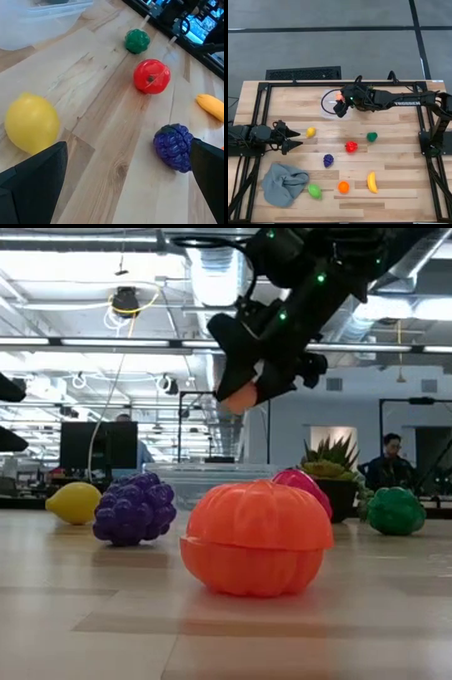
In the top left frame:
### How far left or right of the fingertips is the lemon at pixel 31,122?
6.9 centimetres left.

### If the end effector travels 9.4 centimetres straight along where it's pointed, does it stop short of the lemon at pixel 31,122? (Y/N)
N.

